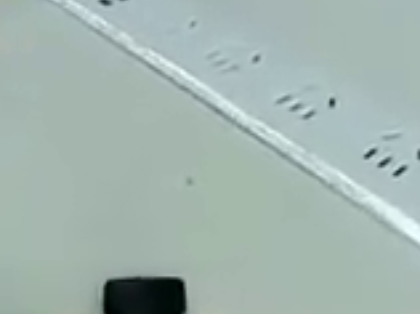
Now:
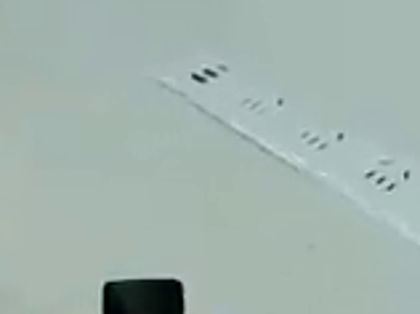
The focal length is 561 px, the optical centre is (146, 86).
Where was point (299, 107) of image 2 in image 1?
[216, 31]
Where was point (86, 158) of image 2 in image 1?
out of view
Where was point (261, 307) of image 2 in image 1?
[98, 253]
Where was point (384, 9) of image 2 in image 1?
out of view
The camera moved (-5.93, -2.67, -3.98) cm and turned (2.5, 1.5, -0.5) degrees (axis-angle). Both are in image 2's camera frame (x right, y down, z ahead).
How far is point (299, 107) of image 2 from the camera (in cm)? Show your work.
Same point in image 1: (216, 31)
Lens distortion: small
Corrected for the turn = (216, 31) rotated by (-2.5, -1.5, 0.5) degrees = (201, 56)
Parallax in x = 201 - 299 = -98 px
Pixels from centre = 201 - 146 = 55 px
Depth = (focal length * move right - pixels from centre * move ahead) / parallax = (561 * (-5.93) - 55 * (-3.98)) / (-98) = (-3326.73 - (-218.9)) / (-98) = -3107.83 / (-98) = 31.7 cm
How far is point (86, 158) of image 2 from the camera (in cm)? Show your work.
Same point in image 1: out of view, so can't triangulate
Depth by eye: about 26.6 cm
